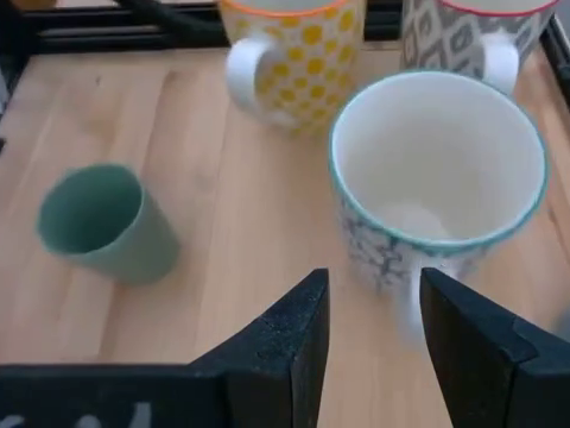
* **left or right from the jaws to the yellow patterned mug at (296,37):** left
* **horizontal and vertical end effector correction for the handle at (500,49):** right: 7 cm, then up: 7 cm
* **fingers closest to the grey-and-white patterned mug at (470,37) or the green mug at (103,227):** the grey-and-white patterned mug
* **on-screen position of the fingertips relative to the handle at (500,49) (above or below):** below
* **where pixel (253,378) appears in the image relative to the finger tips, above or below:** below
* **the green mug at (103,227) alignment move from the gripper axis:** left: 25 cm, then down: 9 cm
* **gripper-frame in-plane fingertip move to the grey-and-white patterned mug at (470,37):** right: 6 cm, then up: 7 cm
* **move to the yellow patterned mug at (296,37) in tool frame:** left: 4 cm, then up: 7 cm, then forward: 12 cm
